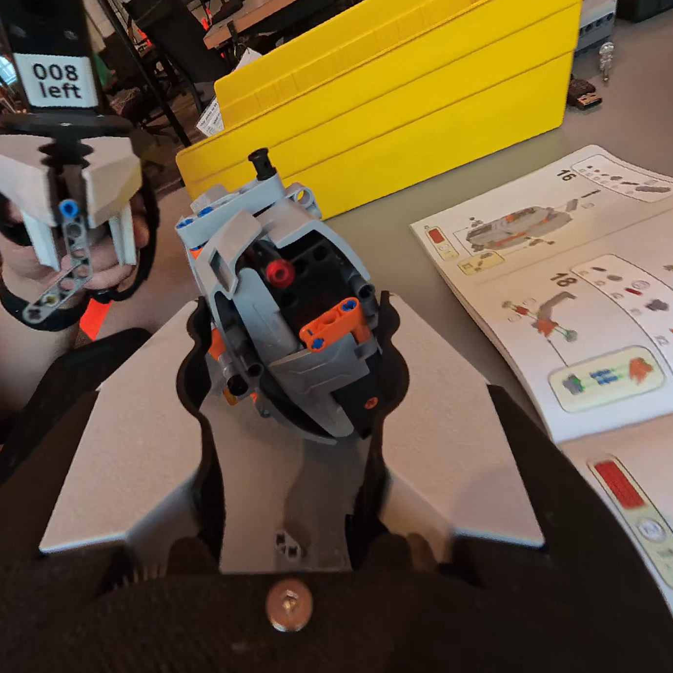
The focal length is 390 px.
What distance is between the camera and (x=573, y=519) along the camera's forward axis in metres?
0.069

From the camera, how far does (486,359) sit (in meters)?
0.199

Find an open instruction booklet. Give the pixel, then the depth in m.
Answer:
(588,294), 0.180 m

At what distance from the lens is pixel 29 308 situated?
0.140 metres

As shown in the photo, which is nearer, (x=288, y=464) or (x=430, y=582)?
(x=430, y=582)

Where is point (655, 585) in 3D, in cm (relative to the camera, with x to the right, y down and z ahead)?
(4.5, 3.5, 6.1)

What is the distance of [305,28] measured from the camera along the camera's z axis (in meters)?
1.315

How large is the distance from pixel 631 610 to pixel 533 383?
113mm

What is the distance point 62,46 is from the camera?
0.212 metres

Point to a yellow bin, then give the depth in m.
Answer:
(411, 101), 0.276 m

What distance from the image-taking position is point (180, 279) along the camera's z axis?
36.6 centimetres

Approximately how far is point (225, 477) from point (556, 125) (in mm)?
333

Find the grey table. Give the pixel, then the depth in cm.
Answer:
(664, 76), 30.4 cm

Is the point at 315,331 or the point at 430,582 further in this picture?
the point at 315,331

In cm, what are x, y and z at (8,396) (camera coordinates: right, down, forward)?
(-30.1, 5.5, 32.9)

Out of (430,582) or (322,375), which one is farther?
(322,375)

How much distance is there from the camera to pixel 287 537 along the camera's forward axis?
0.550 ft

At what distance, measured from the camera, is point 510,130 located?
30.4 centimetres

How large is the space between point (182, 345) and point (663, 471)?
0.157 meters

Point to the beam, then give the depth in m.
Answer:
(76, 253), 0.146 m

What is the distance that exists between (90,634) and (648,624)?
7.2 centimetres
